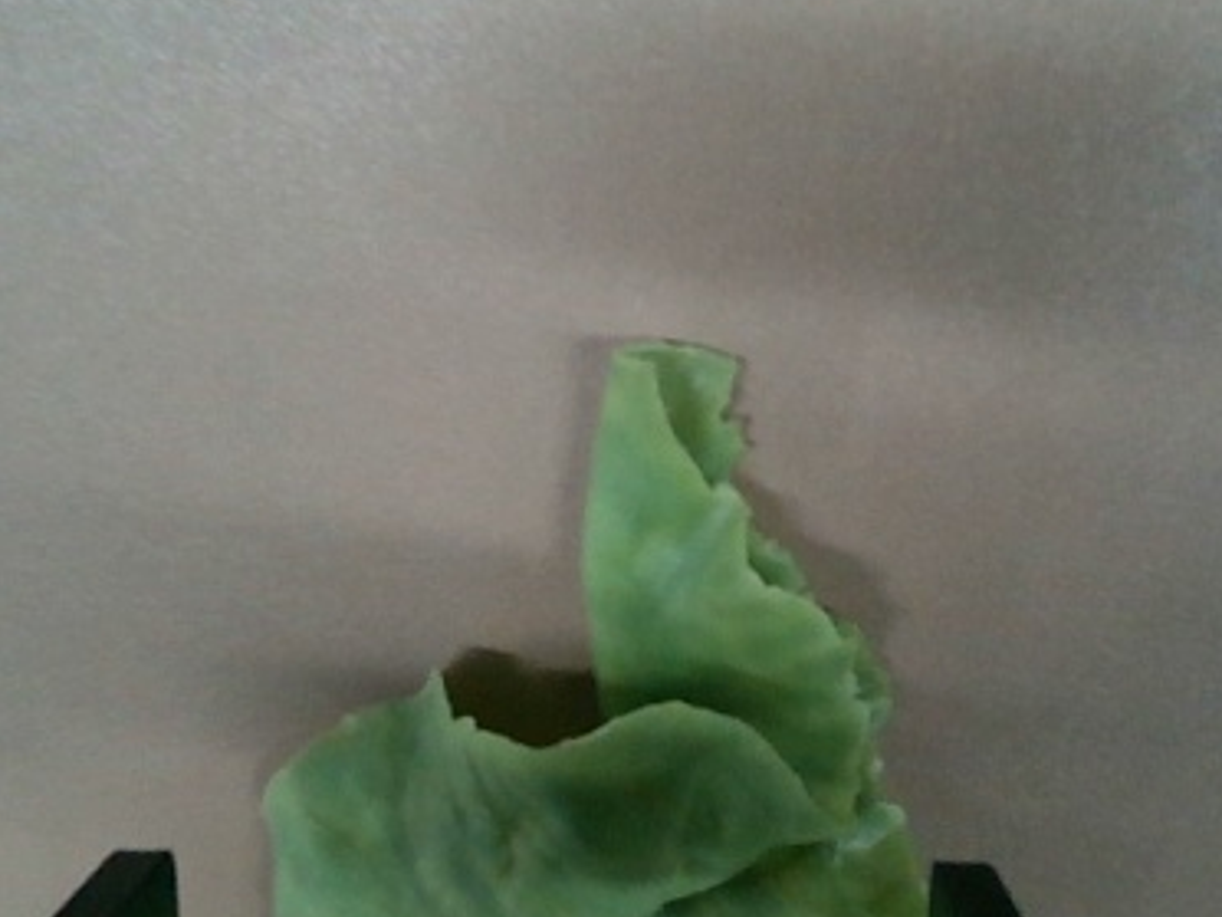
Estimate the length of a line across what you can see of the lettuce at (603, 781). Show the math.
True size: about 8.8 cm
Edges: (270, 788), (874, 776)
Size in pixels = sqrt((874 - 270)^2 + (788 - 776)^2) = 604 px
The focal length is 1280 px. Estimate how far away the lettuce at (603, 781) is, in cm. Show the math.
Distance = focal length * true size / size in pixels = 1280 * 8.8 / 604 = 18.6 cm
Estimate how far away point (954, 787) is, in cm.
18.6
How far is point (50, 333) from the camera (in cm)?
17.4
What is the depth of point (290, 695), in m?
0.189
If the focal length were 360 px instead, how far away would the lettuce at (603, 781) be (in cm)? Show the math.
Distance = focal length * true size / size in pixels = 360 * 8.8 / 604 = 5.2 cm
